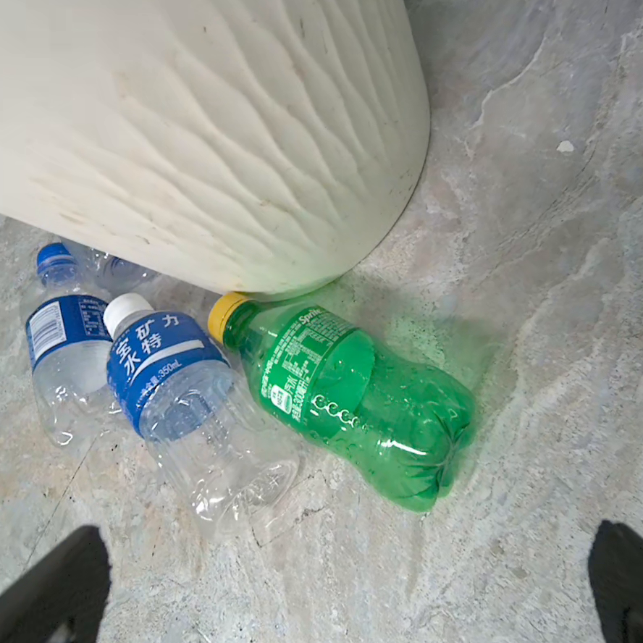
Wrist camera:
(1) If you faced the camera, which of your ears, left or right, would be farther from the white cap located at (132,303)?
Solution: Left
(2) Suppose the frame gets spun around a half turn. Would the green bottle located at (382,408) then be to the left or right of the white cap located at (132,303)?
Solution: Left
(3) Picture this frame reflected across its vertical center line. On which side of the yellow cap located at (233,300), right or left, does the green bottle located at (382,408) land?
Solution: Left
